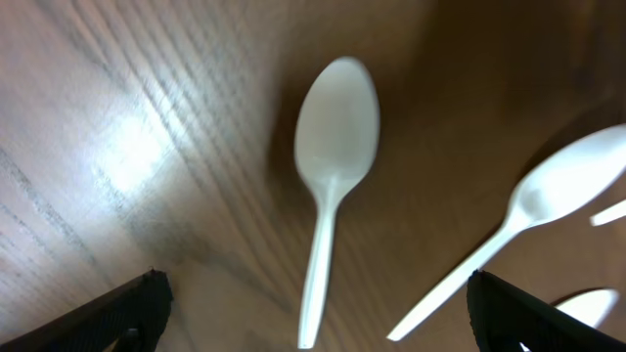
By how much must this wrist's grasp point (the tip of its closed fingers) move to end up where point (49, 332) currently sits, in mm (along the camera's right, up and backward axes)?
(-49, 4, 36)

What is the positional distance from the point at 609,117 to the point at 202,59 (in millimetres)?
193

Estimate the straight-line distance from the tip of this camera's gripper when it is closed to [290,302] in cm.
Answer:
10.1

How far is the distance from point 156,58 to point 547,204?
0.647 feet

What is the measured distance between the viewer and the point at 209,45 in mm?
130

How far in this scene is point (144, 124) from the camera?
14.0 cm

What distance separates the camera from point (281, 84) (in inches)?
5.42

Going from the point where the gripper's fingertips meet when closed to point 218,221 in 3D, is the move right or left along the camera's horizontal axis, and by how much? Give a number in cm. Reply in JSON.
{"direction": "left", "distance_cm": 4.8}

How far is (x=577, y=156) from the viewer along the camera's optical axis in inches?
5.77

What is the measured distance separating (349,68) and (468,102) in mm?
58

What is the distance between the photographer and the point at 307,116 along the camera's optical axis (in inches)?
5.61

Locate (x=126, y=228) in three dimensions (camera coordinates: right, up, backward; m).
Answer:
(-0.096, -0.026, -0.160)

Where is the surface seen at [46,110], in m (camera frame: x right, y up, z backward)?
(-0.116, 0.029, -0.136)

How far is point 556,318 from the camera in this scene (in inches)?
2.47

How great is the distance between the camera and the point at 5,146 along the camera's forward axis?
140 mm

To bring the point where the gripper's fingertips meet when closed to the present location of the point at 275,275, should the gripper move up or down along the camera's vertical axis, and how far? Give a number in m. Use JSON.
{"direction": "down", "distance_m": 0.021}

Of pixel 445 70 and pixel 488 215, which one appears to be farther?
pixel 488 215

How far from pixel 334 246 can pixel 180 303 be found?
3.74 inches

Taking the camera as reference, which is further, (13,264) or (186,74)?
(13,264)

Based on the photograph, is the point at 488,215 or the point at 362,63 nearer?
the point at 362,63

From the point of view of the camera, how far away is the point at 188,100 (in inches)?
5.42

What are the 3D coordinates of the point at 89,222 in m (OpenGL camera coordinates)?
(-0.113, -0.023, -0.158)

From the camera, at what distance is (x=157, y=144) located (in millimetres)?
144

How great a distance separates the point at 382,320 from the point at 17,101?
0.715ft

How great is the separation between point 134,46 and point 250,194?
80 millimetres
